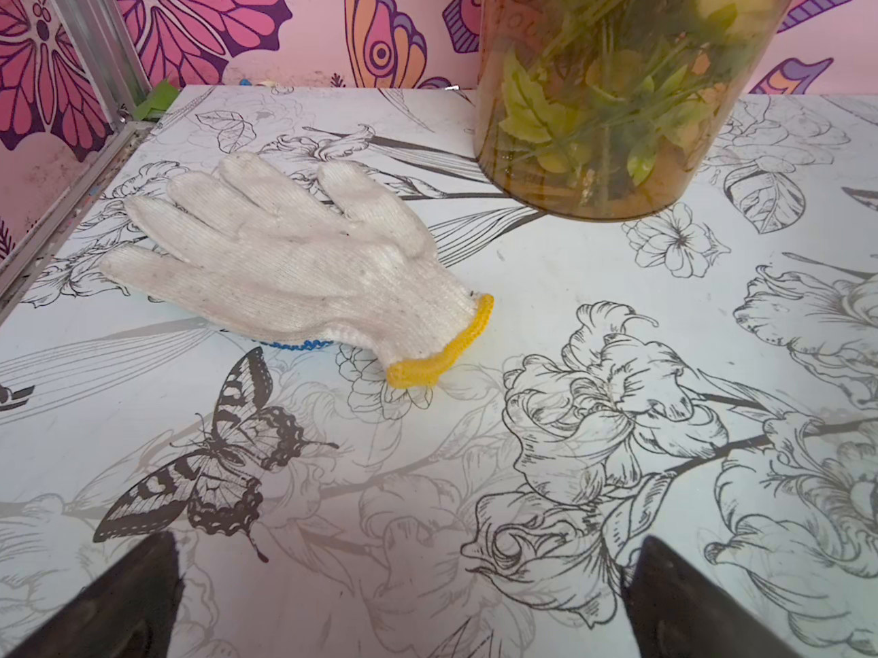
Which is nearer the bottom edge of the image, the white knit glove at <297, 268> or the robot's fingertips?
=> the robot's fingertips
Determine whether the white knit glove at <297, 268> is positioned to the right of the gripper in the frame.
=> nope
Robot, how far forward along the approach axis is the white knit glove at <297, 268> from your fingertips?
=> 16.0 centimetres
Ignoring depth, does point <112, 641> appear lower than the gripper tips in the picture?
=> yep
